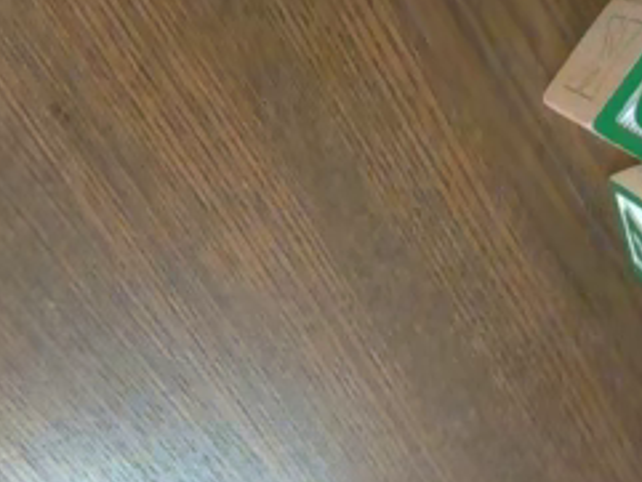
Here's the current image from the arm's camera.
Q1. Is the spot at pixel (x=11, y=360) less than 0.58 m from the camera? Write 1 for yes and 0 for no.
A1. 1

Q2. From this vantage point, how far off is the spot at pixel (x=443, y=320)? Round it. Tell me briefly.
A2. The spot at pixel (x=443, y=320) lies at roughly 0.26 m from the camera.

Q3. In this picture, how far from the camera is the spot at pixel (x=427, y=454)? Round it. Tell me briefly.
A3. The spot at pixel (x=427, y=454) lies at roughly 0.27 m from the camera.

